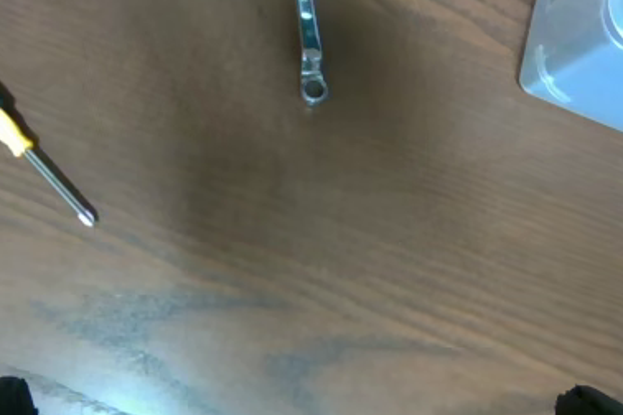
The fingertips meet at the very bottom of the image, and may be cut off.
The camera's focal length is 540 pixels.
Your fingertips get to the shiny metal wrench at (313, 83) if you move the hand 1.0 cm right, 1.0 cm up and 23.4 cm forward.
